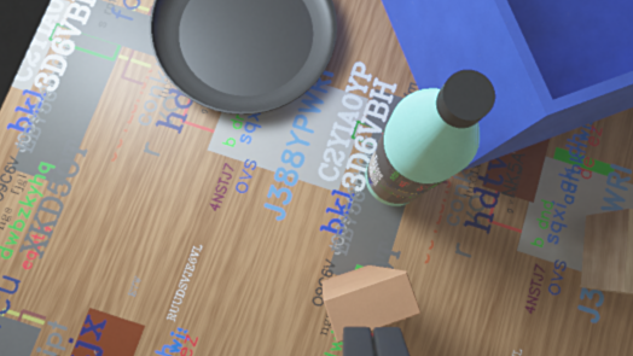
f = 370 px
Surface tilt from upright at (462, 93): 90°
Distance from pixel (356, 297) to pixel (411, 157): 105 mm
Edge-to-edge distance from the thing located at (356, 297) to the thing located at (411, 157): 70 mm
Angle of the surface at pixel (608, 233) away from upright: 0°
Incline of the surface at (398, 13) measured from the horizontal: 90°
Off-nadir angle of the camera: 12°
